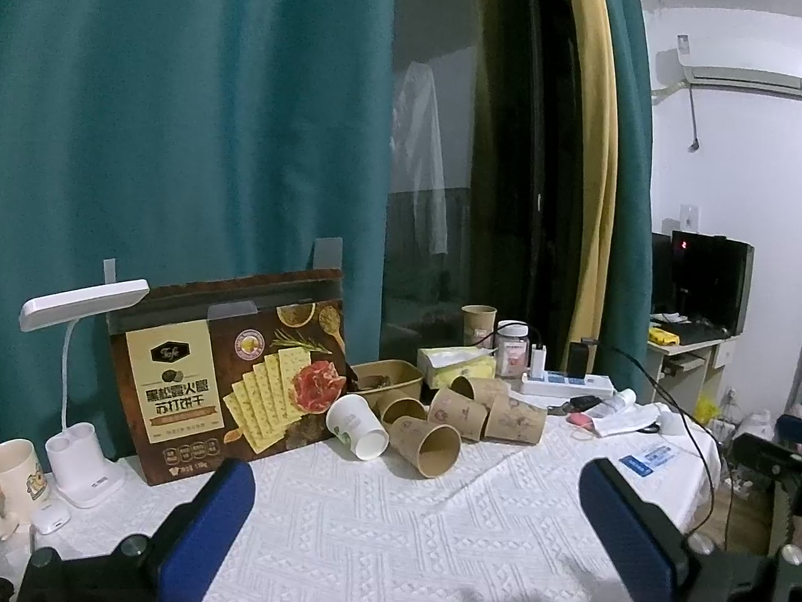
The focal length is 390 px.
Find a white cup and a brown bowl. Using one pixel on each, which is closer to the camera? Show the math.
White cup: at (355, 426), depth ≈ 53.2 cm
Brown bowl: at (390, 371), depth ≈ 75.1 cm
Comparison: 53.2 < 75.1
Answer: white cup
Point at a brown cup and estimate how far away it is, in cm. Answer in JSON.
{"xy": [428, 447], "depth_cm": 52.3}
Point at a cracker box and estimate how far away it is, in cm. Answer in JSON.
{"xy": [232, 379], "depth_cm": 46.9}
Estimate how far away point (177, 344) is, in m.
0.412
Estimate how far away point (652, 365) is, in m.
1.182
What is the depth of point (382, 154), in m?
0.576
